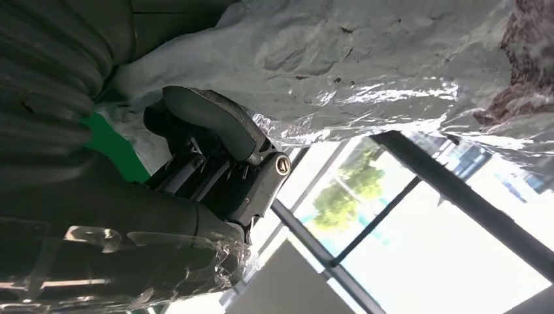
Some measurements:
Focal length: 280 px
viewer distance to the point at x=503, y=264	7.5 ft
